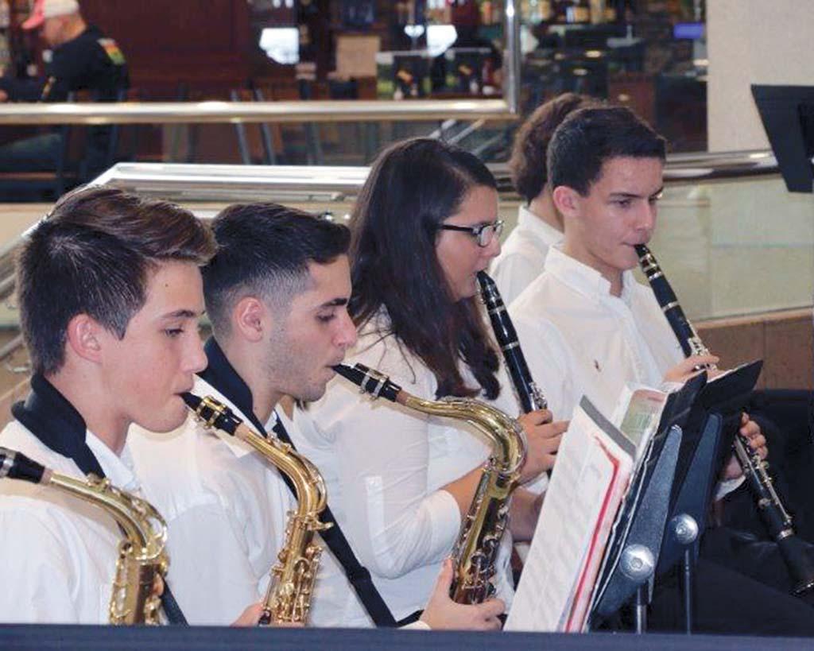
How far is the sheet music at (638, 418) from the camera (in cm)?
372.1
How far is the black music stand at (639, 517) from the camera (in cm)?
388.1
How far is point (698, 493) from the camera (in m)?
4.301
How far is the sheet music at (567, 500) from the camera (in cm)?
338.7
